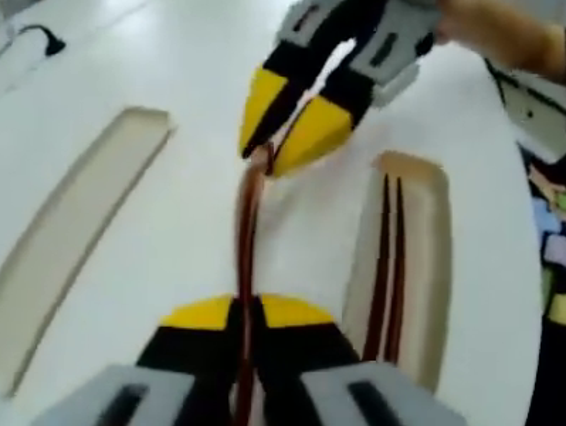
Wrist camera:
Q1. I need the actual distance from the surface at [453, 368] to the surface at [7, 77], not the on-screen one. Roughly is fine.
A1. approx 23 in

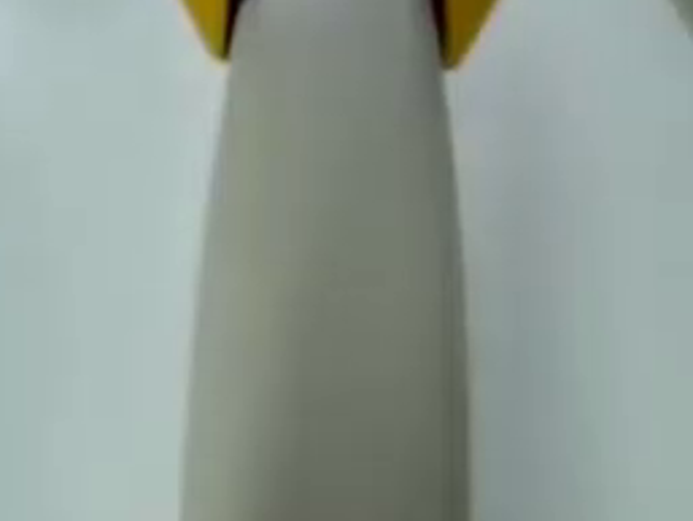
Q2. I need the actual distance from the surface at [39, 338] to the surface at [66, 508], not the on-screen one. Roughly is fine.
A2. approx 3 in

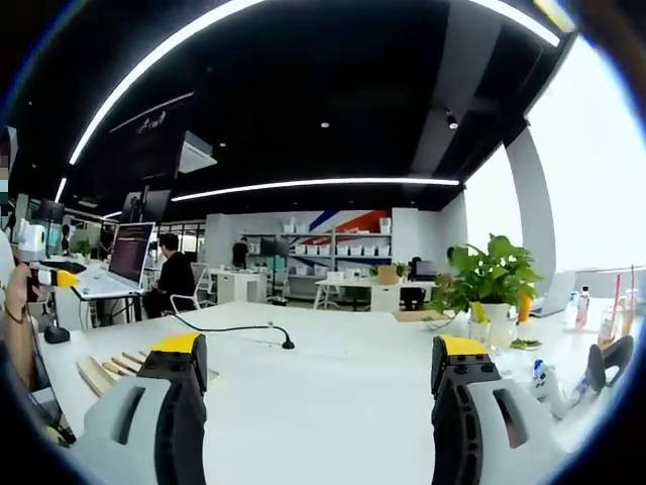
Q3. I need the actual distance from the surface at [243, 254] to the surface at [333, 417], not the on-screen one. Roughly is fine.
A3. approx 218 in

